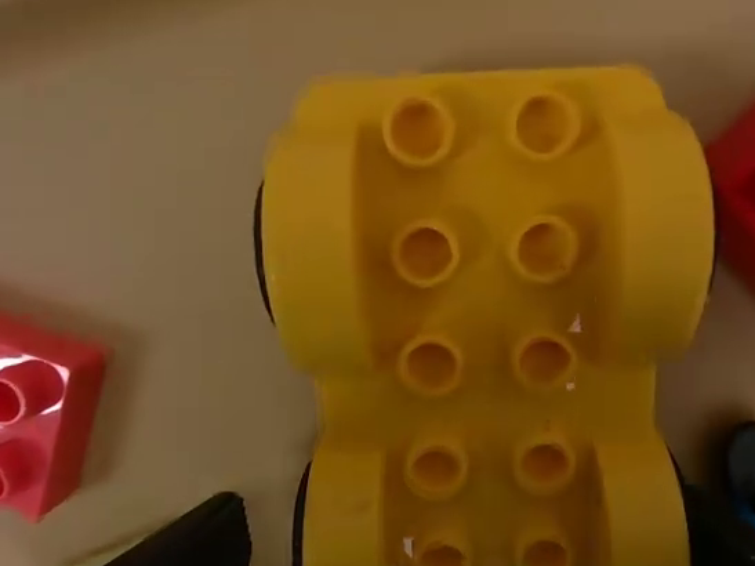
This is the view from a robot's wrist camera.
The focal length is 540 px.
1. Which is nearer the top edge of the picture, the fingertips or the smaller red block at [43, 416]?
the smaller red block at [43, 416]
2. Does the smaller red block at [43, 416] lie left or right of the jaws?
left
